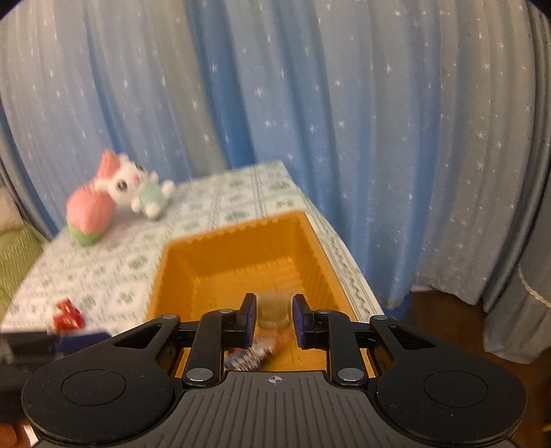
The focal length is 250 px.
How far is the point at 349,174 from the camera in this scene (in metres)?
0.788

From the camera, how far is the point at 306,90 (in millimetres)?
670

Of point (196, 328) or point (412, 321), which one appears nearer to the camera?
point (196, 328)

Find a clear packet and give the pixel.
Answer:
(273,307)

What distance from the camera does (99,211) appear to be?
1.672 feet

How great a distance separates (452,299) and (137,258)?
1.323 m

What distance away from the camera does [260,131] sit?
2.416 feet

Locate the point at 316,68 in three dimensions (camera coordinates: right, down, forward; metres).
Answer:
(0.121, -0.491, 0.621)

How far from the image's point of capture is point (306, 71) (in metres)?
0.634

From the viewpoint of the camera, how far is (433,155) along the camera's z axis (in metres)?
0.717

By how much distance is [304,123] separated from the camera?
0.728 metres

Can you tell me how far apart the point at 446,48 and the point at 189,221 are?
89.4 centimetres

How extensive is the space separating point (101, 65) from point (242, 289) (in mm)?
959

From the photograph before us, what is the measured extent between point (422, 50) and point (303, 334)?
0.817m

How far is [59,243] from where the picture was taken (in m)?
0.592

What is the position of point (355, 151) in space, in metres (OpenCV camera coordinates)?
(0.247, -0.267, 0.735)

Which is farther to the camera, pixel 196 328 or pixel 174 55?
pixel 174 55

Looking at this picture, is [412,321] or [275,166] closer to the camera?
[275,166]
